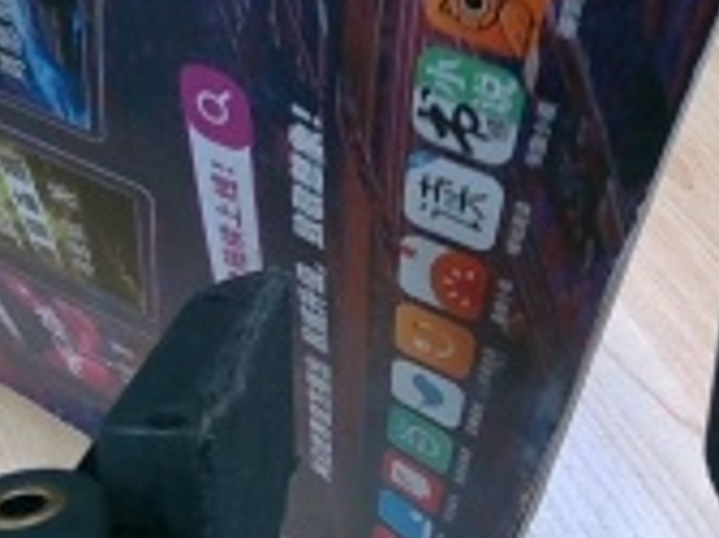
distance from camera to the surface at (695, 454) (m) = 0.30
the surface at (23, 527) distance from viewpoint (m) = 0.07
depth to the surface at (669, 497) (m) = 0.29
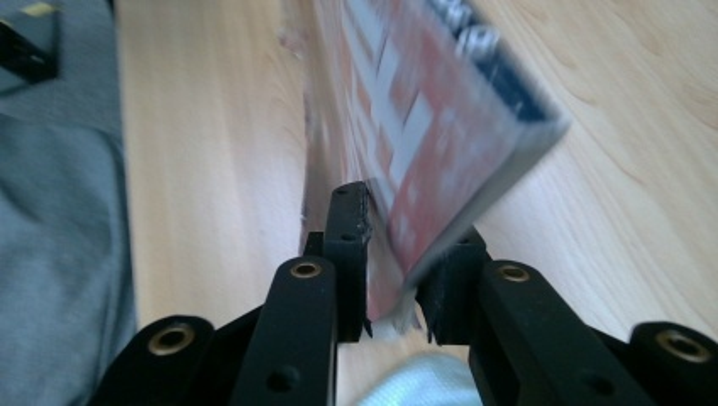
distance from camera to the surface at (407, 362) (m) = 0.23
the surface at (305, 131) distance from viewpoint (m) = 0.29
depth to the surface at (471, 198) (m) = 0.06
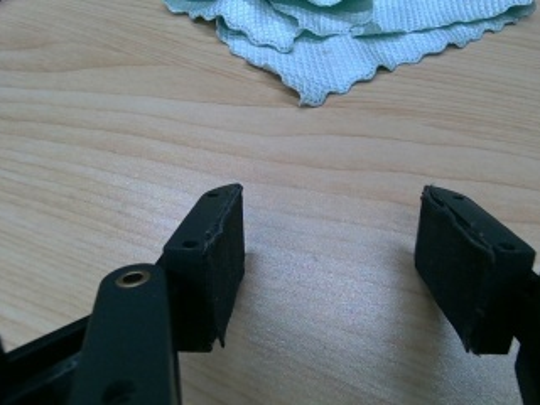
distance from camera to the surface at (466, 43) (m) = 0.17
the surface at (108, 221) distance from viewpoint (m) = 0.12
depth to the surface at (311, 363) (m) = 0.09
